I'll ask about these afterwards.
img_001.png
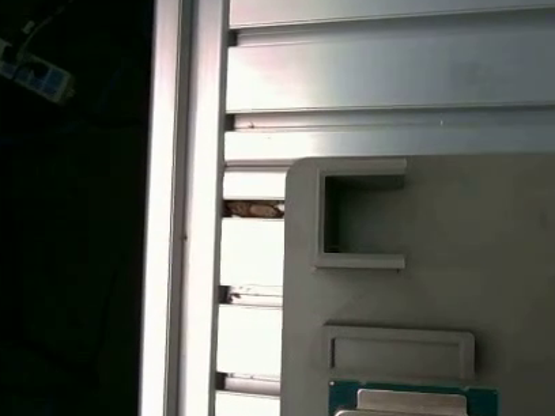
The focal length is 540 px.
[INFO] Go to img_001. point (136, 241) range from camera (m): 1.060
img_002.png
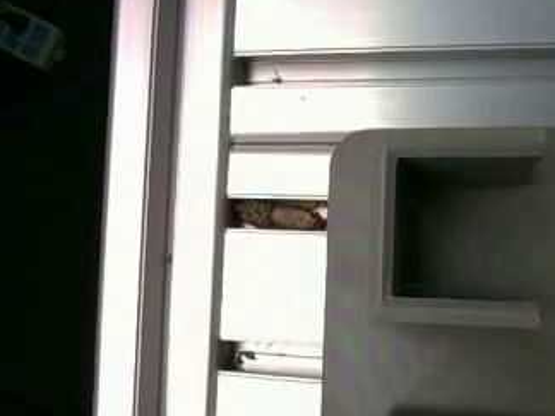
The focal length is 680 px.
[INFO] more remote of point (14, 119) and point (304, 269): point (14, 119)
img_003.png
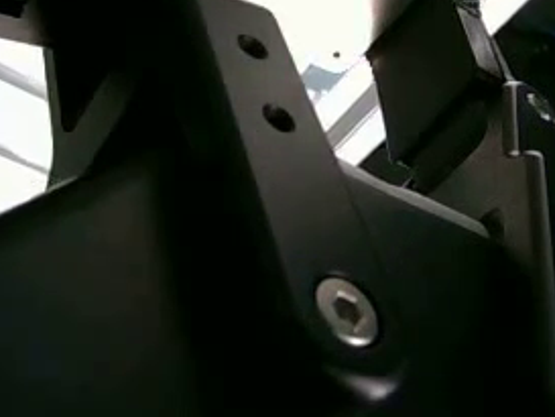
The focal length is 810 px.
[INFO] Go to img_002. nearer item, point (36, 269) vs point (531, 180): point (531, 180)
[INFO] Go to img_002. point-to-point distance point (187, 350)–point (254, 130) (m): 0.062
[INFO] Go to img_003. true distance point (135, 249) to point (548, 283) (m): 0.046
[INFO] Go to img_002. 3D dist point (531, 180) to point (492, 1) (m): 0.047
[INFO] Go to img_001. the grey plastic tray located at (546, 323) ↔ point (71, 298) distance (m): 1.016
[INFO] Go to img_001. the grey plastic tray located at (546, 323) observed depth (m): 0.212
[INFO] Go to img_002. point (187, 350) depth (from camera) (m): 0.182
